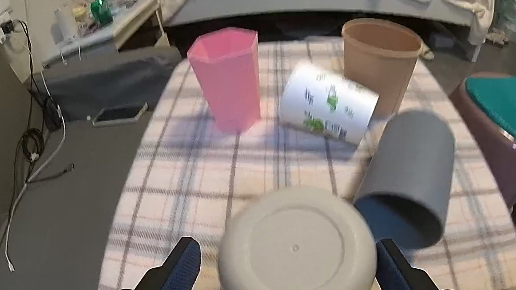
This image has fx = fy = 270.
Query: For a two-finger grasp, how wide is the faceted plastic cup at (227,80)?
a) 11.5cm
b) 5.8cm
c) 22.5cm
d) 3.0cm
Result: b) 5.8cm
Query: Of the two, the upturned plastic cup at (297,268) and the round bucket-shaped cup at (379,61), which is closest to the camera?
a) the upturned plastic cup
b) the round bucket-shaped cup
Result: a) the upturned plastic cup
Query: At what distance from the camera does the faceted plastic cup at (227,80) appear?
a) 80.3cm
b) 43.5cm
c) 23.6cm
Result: c) 23.6cm
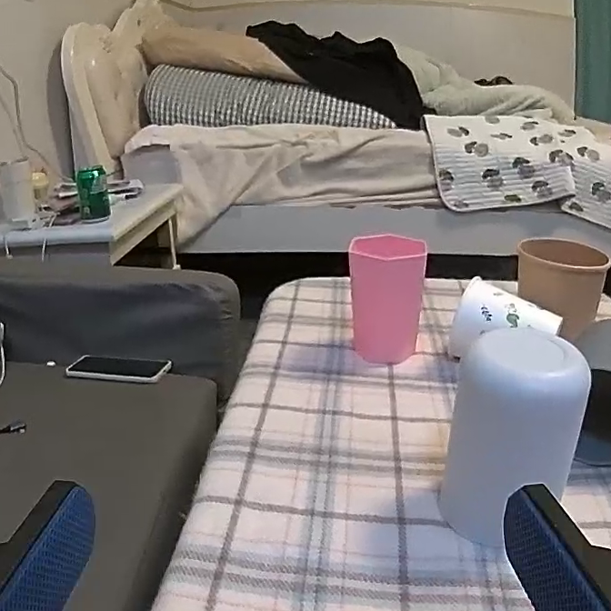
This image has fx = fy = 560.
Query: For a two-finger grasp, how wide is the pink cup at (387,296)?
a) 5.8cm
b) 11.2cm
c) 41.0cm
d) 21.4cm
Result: a) 5.8cm
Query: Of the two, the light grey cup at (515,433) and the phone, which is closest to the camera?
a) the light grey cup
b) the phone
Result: a) the light grey cup
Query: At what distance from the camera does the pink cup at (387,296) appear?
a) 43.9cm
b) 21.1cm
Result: a) 43.9cm
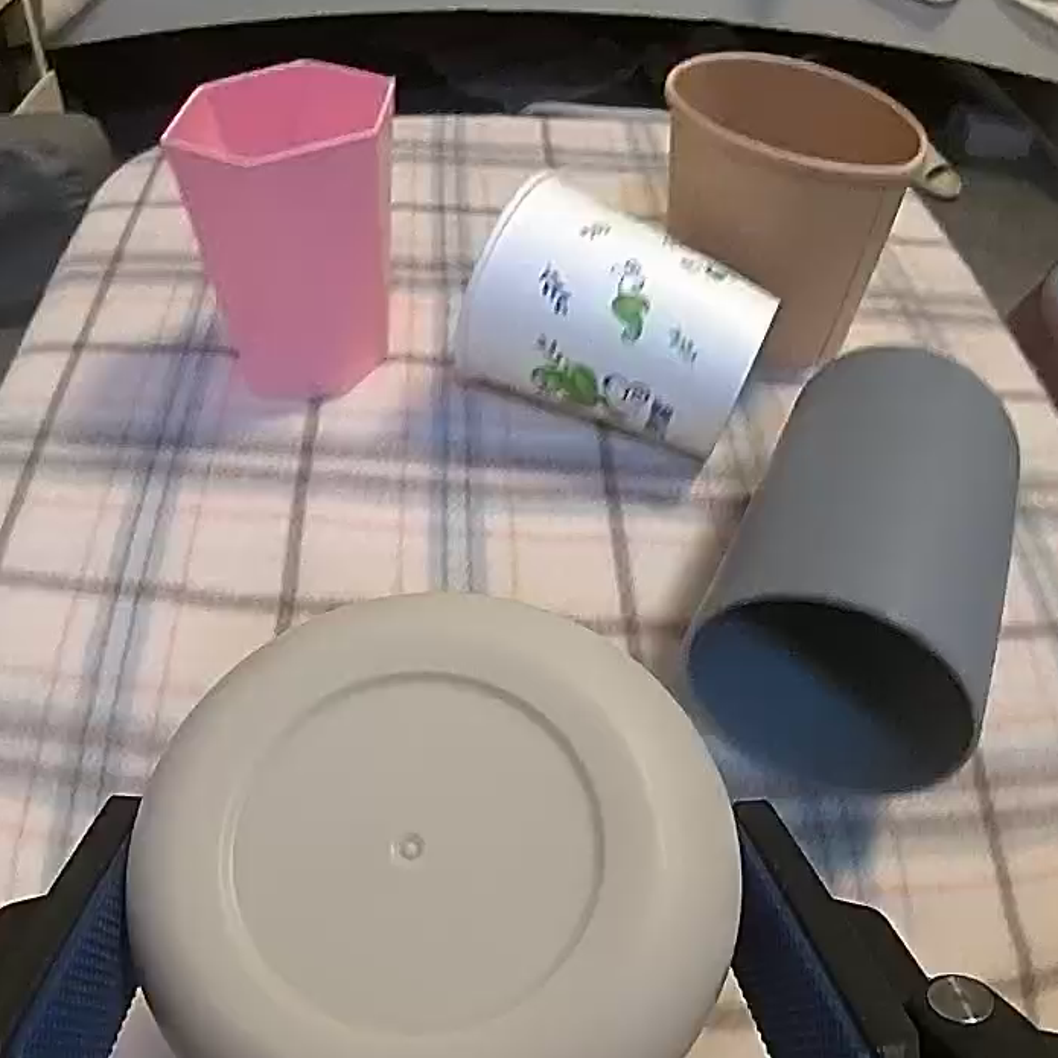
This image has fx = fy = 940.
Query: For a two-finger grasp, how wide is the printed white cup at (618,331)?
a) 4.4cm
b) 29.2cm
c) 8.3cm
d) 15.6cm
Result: c) 8.3cm
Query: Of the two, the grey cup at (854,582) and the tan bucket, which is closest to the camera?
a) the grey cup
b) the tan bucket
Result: a) the grey cup
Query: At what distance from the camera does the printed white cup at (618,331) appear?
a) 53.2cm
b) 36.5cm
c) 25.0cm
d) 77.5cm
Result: c) 25.0cm
